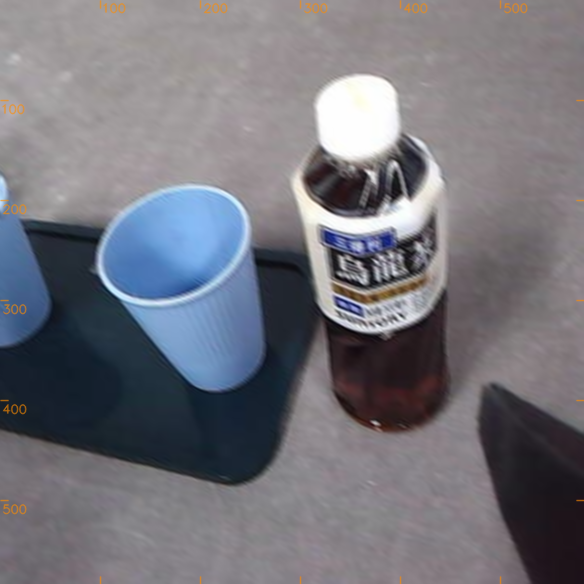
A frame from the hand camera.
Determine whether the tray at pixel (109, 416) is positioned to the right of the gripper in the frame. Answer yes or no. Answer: No
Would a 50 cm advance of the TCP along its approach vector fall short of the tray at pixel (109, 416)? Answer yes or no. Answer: No
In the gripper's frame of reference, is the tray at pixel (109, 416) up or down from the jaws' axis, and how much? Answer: Down: 18.6 cm
